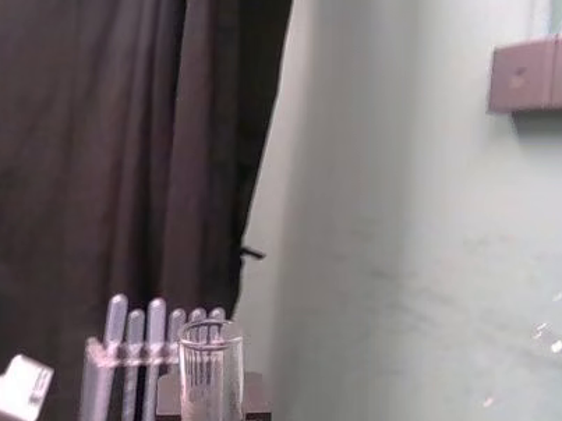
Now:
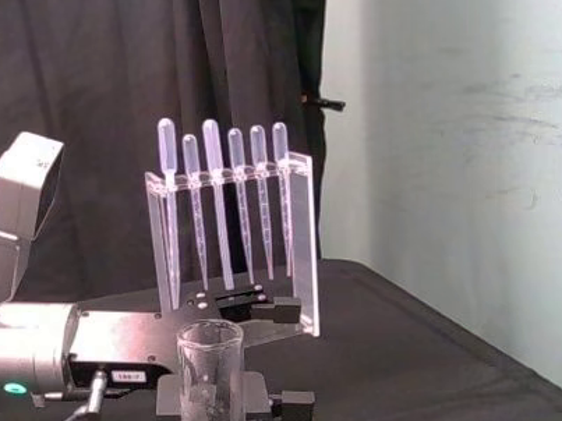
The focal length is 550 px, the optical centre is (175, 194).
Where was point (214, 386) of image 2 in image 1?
moved
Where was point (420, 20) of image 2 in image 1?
[340, 199]
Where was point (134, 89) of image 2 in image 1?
[71, 206]
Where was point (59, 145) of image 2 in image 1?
[49, 373]
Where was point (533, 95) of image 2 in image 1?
[425, 295]
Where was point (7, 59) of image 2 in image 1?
out of view
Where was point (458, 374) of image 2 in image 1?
out of view
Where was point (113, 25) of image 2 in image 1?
[64, 142]
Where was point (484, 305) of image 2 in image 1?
out of view
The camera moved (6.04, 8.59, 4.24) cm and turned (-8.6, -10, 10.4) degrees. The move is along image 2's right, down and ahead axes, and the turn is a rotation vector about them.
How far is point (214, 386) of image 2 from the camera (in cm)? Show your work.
In image 1: it moved, so can't triangulate
Depth by eye ≈ 14.4 cm
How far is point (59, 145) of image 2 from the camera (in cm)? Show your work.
In image 1: (49, 373)
Lens distortion: small
Corrected for the turn = (49, 373) rotated by (8.6, 10, -10.4) degrees = (175, 293)
Shift in y = 293 - 145 = 148 px
Pixels from centre = 293 - 194 = 99 px
Depth = (focal length · move down - pixels from centre · move ahead) / shift = (550 · 8.59 - 99 · 4.24) / 148 = (4724.5 - 419.76) / 148 = 4304.74 / 148 = 29.1 cm
